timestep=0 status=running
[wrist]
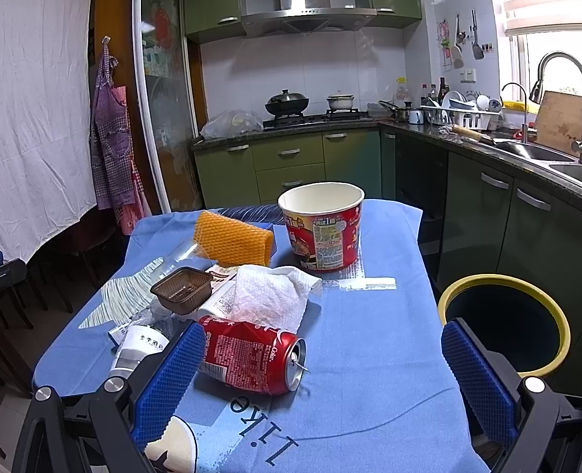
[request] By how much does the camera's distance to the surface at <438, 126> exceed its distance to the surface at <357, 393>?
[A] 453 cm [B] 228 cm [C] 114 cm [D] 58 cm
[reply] [C]
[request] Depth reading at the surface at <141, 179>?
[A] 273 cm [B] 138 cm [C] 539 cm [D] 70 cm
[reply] [B]
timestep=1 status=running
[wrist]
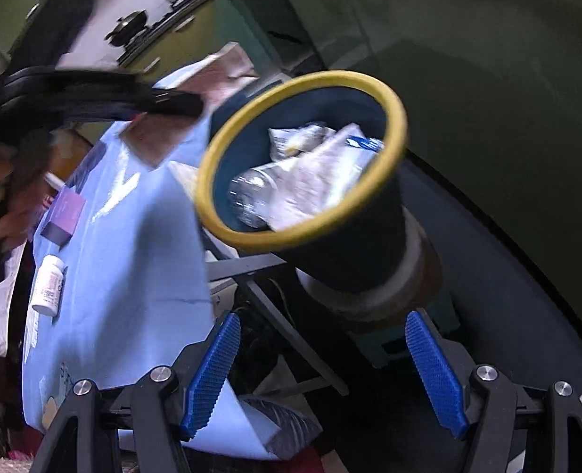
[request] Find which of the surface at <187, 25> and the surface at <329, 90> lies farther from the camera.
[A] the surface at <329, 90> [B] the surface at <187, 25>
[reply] [B]
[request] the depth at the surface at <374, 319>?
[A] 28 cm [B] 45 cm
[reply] [B]
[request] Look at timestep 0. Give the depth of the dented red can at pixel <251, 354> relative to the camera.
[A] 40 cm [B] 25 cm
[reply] [B]
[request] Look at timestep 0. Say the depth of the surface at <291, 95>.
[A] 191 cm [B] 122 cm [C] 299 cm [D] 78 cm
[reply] [A]
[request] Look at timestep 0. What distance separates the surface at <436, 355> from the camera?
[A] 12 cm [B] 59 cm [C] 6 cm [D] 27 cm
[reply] [D]
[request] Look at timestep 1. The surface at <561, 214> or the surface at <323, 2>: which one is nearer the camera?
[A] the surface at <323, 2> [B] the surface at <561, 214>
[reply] [B]
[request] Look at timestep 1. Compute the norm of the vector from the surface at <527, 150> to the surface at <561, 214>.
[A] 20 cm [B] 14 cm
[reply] [B]
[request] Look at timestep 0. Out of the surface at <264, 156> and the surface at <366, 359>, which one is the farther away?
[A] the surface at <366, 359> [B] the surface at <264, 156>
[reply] [B]
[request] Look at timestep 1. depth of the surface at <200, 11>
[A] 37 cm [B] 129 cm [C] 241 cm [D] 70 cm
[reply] [B]
